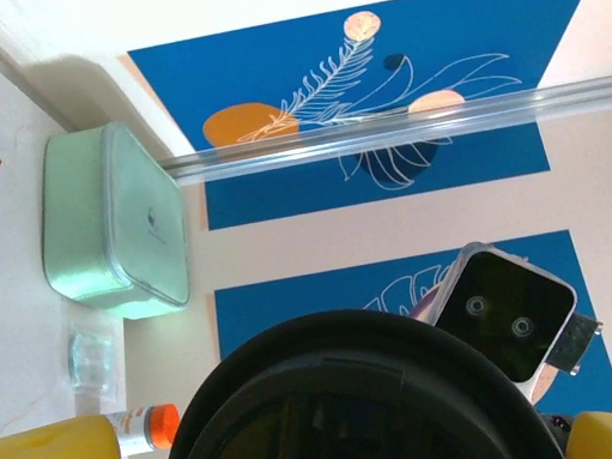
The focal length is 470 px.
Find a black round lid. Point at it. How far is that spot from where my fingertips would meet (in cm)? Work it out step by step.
Where the fingertips would meet: pixel (341, 439), depth ≈ 9.4 cm
Black round lid: pixel (352, 432), depth ≈ 8.5 cm
Forward = object depth - fingertip depth = 8.5 - 9.4 = -0.9 cm
Right of the fingertips ≈ 0.2 cm
Down from the fingertips ≈ -0.5 cm
Distance = sqrt(forward^2 + right^2 + down^2) = sqrt((-0.9)^2 + 0.2^2 + (-0.5)^2) = 1.0 cm
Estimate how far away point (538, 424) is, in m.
0.091
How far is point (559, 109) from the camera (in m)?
0.839
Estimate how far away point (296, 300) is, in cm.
79.1
